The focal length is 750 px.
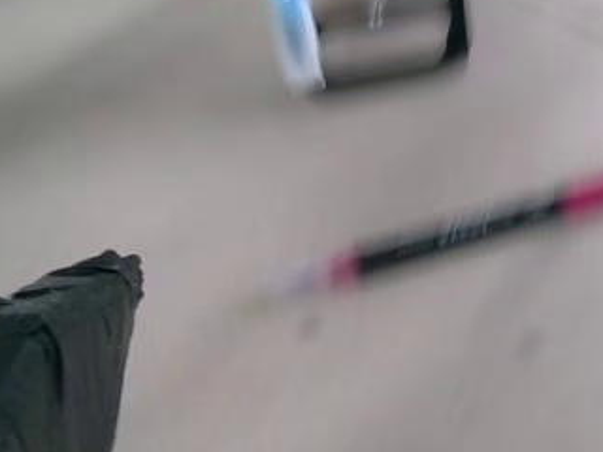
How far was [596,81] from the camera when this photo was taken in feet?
0.98

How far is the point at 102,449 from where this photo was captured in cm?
8.6

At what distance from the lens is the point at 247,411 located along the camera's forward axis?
0.23 m

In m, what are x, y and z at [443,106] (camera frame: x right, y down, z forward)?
(0.058, -0.049, 0.305)

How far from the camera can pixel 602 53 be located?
31.0 centimetres

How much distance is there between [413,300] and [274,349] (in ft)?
0.16

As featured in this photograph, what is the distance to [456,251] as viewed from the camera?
25.5 centimetres

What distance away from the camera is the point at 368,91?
1.045ft

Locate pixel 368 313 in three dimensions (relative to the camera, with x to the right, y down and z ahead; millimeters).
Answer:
(22, 29, 246)

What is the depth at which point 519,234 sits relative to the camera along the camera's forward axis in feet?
0.84

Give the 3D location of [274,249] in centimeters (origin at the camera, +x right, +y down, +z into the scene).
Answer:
(-1.0, 0.9, 27.1)

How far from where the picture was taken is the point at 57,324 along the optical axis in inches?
2.95

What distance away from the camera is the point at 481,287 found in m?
0.24

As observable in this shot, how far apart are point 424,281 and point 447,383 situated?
40 millimetres
